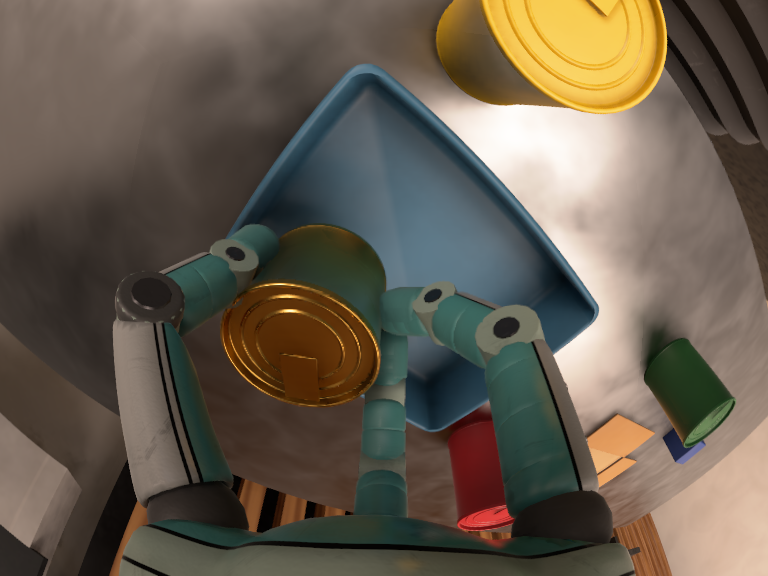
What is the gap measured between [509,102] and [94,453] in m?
1.679

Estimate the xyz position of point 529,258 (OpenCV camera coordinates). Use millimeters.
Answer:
(92, -19, 195)

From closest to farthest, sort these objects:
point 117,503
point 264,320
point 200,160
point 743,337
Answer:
point 264,320, point 200,160, point 743,337, point 117,503

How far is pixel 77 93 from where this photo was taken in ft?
0.435

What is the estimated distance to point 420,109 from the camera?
0.113 meters

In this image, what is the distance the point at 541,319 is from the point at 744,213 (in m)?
1.679

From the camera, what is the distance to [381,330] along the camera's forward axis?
132mm

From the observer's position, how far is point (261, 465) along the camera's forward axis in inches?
13.60

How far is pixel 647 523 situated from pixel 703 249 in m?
3.020

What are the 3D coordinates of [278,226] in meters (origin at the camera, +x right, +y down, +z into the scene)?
(-0.062, -0.036, 0.187)

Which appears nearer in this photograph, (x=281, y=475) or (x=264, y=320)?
(x=264, y=320)

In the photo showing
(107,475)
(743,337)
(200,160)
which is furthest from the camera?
(107,475)

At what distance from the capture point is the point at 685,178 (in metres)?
0.161

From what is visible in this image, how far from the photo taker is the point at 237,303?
10.0 cm

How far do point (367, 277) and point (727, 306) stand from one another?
1.278 feet

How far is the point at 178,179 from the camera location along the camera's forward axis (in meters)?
0.173

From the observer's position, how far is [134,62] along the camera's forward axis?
13.0 cm

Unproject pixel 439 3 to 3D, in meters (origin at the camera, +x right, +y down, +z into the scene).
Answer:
(0.028, -0.146, 0.124)

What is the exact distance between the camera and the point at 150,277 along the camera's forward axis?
2.63 inches

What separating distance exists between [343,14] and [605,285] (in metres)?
0.245

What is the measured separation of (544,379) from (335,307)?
0.210 ft

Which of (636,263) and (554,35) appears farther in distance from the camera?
(636,263)

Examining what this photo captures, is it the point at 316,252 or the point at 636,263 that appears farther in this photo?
the point at 636,263
